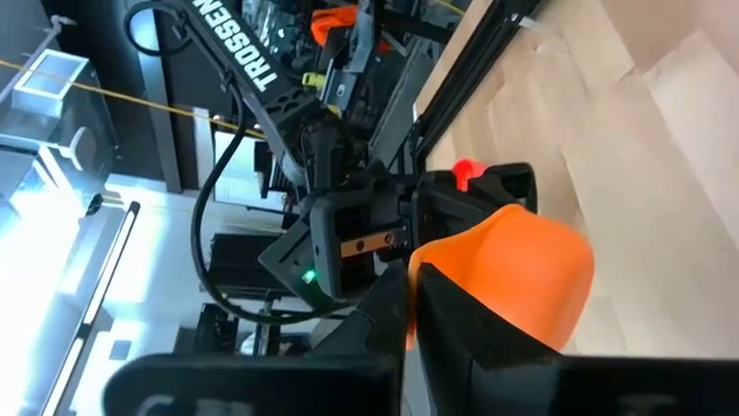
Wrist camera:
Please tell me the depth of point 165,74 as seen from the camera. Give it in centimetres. Roughly 328.1 cm from the viewpoint.
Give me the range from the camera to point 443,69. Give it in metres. About 0.688 m from the camera.
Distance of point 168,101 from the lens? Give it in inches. Approximately 137.6 in.
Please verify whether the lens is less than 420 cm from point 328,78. yep
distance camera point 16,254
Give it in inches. 132.5 in from the camera.
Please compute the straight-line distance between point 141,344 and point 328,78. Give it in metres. They're about 3.677 m apart.
